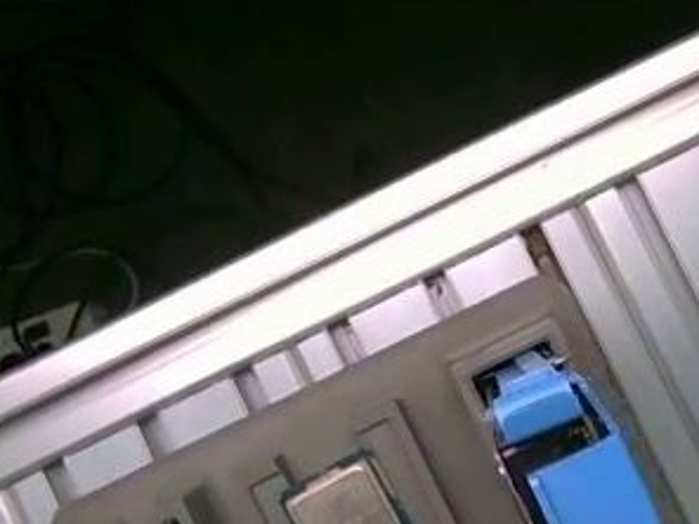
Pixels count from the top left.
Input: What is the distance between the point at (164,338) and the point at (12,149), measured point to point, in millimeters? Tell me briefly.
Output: The point at (164,338) and the point at (12,149) are 985 mm apart.
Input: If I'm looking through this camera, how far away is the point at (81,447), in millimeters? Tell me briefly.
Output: In camera coordinates, the point at (81,447) has a depth of 366 mm.
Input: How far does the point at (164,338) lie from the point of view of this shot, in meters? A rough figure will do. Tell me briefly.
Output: In camera coordinates, the point at (164,338) has a depth of 0.36 m.
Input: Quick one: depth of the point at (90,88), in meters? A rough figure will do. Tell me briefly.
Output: The point at (90,88) appears at a camera distance of 1.24 m.
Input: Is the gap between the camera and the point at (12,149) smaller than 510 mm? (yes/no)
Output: no
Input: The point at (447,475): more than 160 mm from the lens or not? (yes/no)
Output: yes
